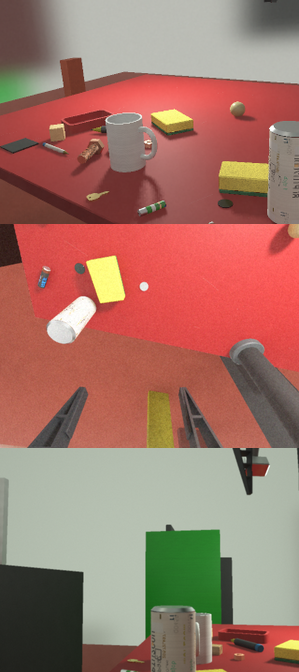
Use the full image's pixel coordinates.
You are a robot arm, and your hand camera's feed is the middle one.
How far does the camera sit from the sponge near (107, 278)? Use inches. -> 12.2 inches
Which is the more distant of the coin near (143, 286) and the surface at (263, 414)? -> the surface at (263, 414)
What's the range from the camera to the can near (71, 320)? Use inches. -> 10.6 inches
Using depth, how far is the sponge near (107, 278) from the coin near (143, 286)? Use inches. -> 3.4 inches
